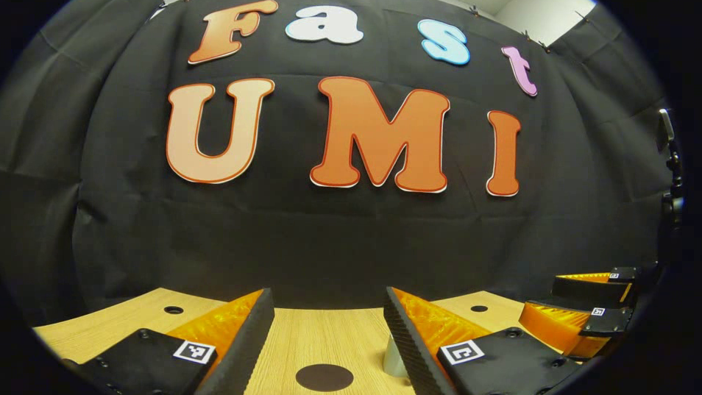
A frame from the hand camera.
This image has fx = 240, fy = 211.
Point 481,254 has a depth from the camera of 557 millimeters.
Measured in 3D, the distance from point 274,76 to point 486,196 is 612 millimeters.
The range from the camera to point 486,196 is 539 millimeters.
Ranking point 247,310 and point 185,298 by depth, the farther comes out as point 185,298.
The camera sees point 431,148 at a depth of 492 millimeters.
